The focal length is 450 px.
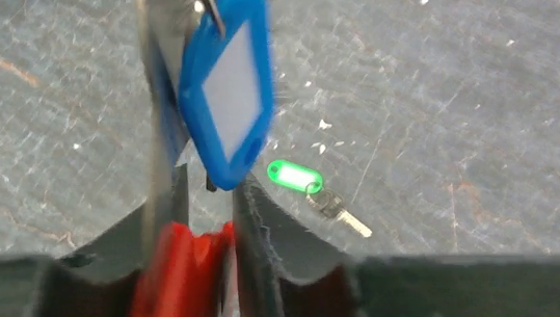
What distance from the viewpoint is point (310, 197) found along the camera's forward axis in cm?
39.6

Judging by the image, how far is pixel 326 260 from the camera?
0.260ft

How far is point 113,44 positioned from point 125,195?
16.1 centimetres

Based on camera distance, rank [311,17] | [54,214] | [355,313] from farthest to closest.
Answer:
[311,17], [54,214], [355,313]

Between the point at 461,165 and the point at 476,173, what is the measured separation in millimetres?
13

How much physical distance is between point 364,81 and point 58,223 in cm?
31.2

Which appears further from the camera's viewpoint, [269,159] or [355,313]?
[269,159]

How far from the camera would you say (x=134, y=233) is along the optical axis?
0.289 ft

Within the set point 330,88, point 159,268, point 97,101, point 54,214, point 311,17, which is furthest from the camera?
point 311,17

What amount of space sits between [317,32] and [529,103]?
0.712 ft

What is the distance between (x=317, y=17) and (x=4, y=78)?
0.324 metres

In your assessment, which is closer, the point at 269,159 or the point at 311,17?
the point at 269,159

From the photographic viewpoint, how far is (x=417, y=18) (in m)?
0.499

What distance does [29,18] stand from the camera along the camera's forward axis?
425mm

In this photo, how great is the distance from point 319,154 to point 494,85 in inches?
7.86

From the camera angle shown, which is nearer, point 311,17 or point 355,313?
point 355,313

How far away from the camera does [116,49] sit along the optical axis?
1.398ft

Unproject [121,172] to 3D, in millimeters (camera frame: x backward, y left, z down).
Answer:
(-379, 139, 12)

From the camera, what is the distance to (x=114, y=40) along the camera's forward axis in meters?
0.430

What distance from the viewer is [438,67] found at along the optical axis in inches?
18.74

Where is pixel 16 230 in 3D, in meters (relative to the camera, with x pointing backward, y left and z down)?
(-0.345, 0.216, 0.060)

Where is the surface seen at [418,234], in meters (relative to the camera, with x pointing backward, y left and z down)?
(-0.401, -0.113, 0.062)

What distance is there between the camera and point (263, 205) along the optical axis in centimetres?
10.9
